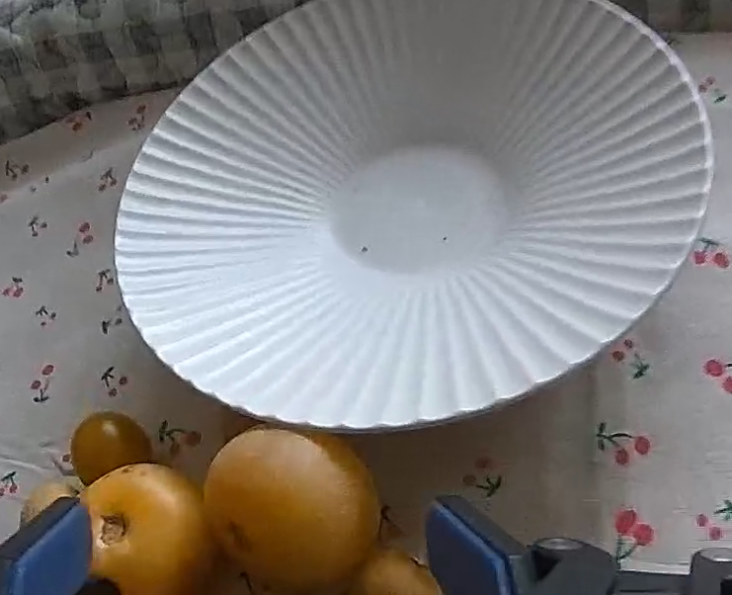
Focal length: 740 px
- What depth would a depth sensor at the camera report for the surface at 208,593 (centimeters)?
= 21.4
- Estimate the distance between the camera and the surface at 75,23. Use centimeters.
= 35.4
- What distance separates the surface at 122,391 from the camera (centimeters)?
= 27.0
- In this picture, how far from the camera is the surface at 462,78 (centimeters)?
= 28.9
- What's the distance to the surface at 455,243 from the camera position (centimeters)?
= 26.0
- Is the surface at 229,527 further back in the scene than the surface at 216,430? True or false?
= False.
- Straight-line distance, the surface at 216,430 to the surface at 122,391 (centimeters)?
= 4.7
